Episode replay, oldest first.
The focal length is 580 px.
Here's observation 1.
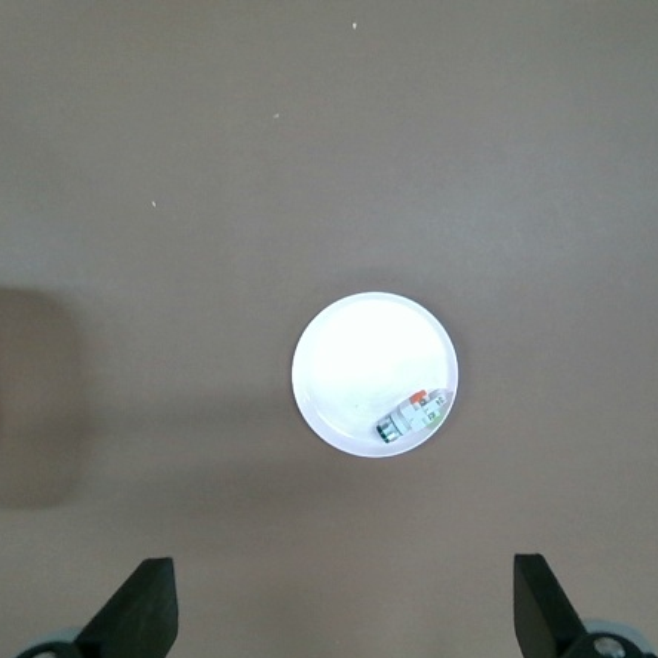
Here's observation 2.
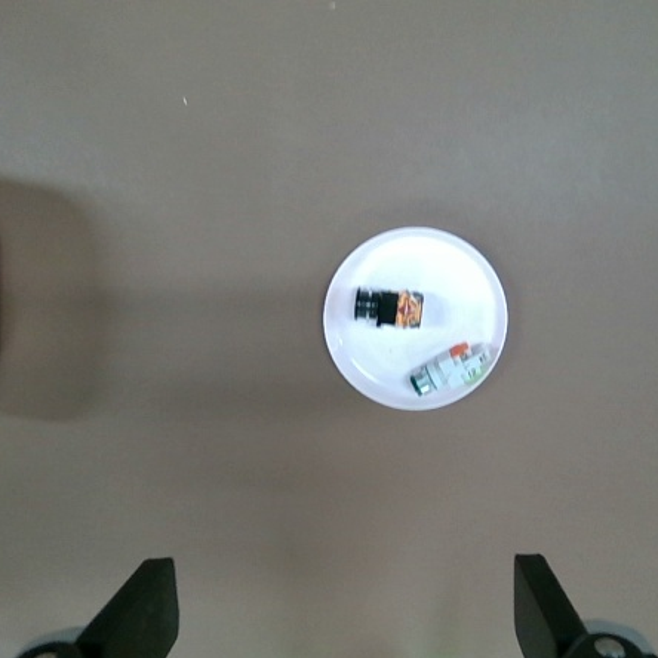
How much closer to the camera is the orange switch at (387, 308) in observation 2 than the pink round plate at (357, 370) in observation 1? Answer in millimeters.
85 mm

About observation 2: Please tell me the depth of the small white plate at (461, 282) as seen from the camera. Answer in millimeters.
576 mm

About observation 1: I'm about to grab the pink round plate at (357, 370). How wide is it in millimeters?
187 mm

